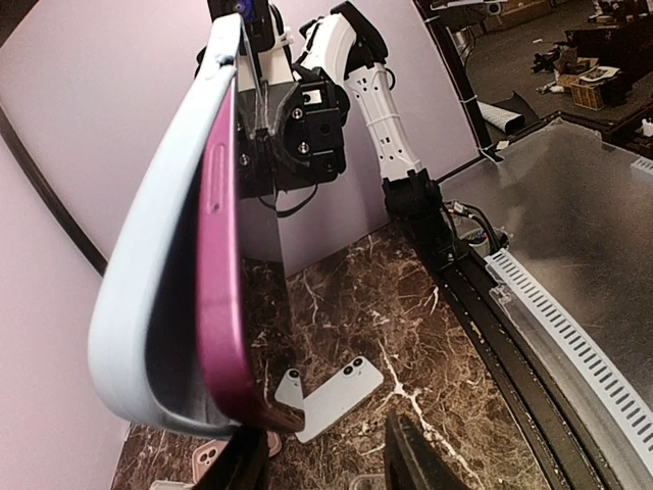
The sideways direction that takes the gripper away from the pink case seen at (x=222, y=342) is right.
The gripper backs away from the magenta-edged phone seen at (x=246, y=351) by moving to the right.
